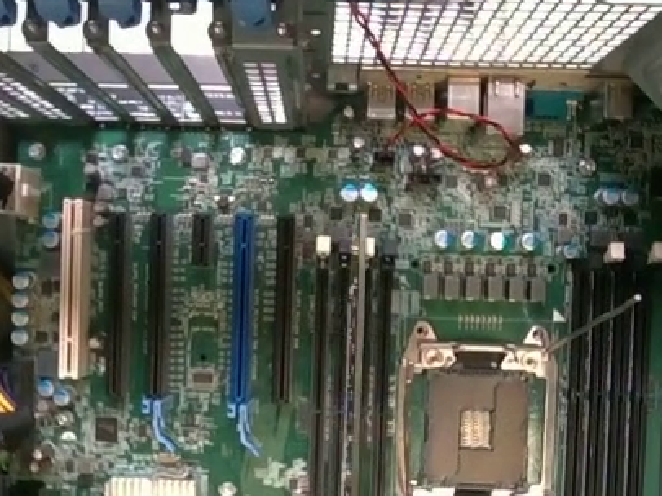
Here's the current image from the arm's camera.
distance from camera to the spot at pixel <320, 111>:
32.3 centimetres.
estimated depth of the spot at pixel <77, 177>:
31.7 centimetres.
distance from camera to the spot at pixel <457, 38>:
25.6 centimetres.
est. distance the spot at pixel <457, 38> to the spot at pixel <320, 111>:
8.7 centimetres.
